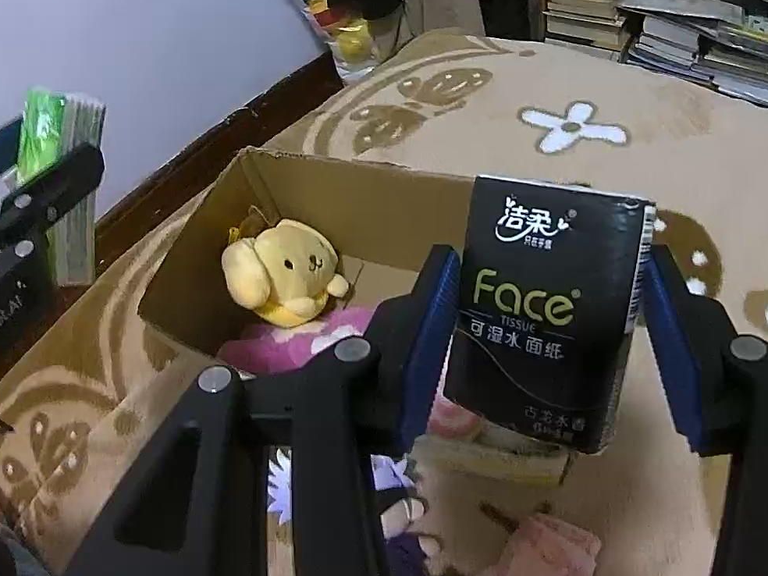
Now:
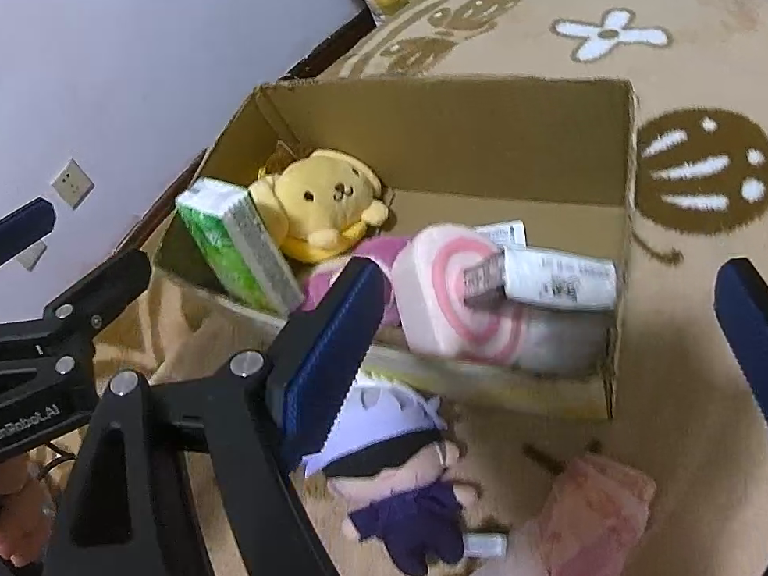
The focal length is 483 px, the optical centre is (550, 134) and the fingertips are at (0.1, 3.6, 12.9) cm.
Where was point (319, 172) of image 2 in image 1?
[294, 242]
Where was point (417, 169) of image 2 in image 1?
[386, 247]
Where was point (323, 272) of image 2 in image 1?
[299, 333]
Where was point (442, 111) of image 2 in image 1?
[418, 199]
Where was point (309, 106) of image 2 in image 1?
[291, 177]
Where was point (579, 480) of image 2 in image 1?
[533, 536]
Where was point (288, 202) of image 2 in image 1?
[271, 268]
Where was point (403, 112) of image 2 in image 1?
[383, 195]
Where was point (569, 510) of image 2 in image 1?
[526, 560]
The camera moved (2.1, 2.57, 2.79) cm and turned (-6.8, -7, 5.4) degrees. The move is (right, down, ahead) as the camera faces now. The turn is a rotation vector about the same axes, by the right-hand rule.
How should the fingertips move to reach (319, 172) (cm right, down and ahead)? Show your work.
Same point in image 1: (294, 242)
Lens distortion: too large to triangulate
Depth: about 28.0 cm
Right of the camera: about -14.6 cm
Down from the camera: about 2.4 cm
Offset = (right, down, depth) - fingertips = (-14.6, 2.4, 28.0) - (0.1, 3.6, 12.9) = (-14.7, -1.2, 15.1) cm
Is that point where the fingertips would close? no
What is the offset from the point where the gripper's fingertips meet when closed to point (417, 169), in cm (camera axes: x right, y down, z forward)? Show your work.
Same point in image 1: (386, 247)
Lens distortion: too large to triangulate
Depth: about 31.8 cm
Right of the camera: about -9.0 cm
Down from the camera: about 2.4 cm
Offset = (right, down, depth) - fingertips = (-9.0, 2.4, 31.8) - (0.1, 3.6, 12.9) = (-9.1, -1.2, 18.9) cm
Is that point where the fingertips would close? no
